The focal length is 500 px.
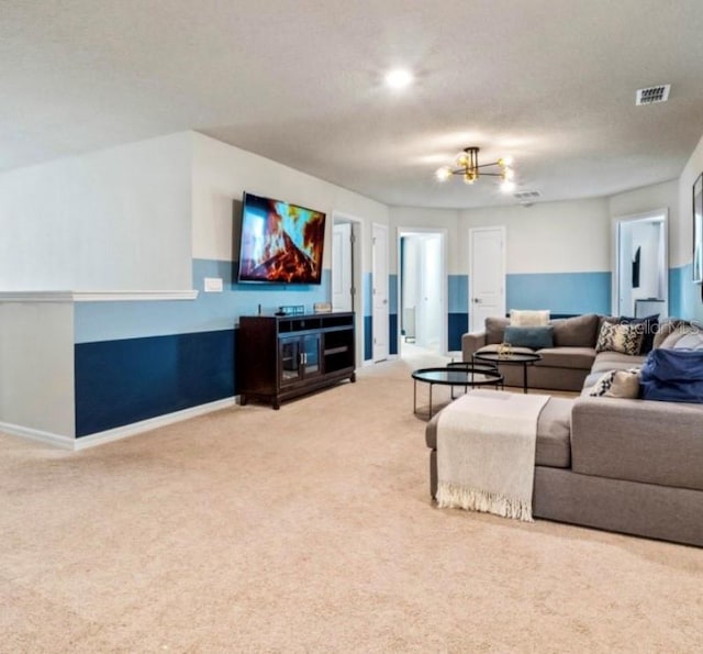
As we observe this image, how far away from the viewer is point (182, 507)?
8.43 ft

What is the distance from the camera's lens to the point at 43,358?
3713 mm

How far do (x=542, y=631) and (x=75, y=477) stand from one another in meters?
2.67

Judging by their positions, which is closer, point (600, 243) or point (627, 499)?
point (627, 499)

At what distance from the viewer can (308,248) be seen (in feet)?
19.1

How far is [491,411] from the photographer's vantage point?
2621 millimetres

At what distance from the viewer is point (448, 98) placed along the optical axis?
369 centimetres

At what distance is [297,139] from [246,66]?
147cm

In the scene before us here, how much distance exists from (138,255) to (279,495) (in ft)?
10.0

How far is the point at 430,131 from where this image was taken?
175 inches

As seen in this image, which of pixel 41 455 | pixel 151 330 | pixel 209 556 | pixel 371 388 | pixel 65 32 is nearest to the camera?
pixel 209 556

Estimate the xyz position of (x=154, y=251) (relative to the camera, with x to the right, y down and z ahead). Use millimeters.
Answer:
(-1828, -703, 4656)

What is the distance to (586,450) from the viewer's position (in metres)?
2.27

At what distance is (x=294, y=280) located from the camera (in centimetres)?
567

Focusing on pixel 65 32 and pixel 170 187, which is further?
pixel 170 187

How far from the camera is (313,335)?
531 cm

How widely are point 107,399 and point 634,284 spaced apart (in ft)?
26.2

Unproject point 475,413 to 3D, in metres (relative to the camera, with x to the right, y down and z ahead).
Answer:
(0.64, 0.45, 2.59)

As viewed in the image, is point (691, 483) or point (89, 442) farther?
point (89, 442)

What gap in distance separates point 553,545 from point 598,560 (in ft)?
0.58

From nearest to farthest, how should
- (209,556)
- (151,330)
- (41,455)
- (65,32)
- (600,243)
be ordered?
(209,556) → (65,32) → (41,455) → (151,330) → (600,243)

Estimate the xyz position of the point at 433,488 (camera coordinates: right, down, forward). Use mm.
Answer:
(426, 841, 2615)

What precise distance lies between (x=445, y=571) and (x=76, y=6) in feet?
10.3
